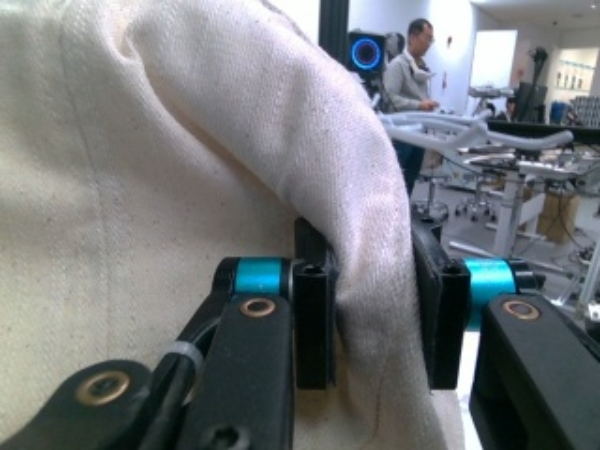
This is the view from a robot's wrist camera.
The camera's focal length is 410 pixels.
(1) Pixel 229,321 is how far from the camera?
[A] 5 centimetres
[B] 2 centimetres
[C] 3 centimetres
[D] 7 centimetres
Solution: [D] 7 centimetres
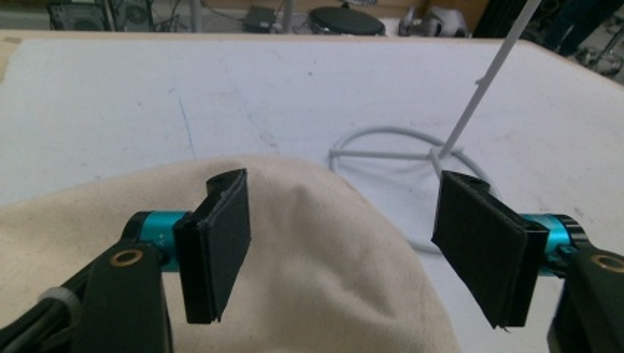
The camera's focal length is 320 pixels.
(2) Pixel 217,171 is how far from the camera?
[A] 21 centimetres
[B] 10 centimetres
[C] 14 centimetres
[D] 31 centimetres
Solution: [C] 14 centimetres
